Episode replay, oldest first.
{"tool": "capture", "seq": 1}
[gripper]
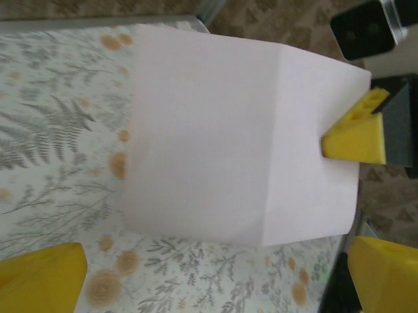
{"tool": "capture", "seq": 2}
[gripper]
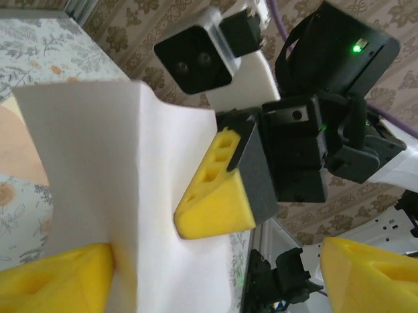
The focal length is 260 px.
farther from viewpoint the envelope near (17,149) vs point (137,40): point (137,40)
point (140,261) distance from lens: 9.6 cm
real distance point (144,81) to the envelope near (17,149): 43.7 cm
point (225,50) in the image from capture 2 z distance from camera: 15.0 cm
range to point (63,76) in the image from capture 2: 51.5 cm
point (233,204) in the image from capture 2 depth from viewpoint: 12.6 cm
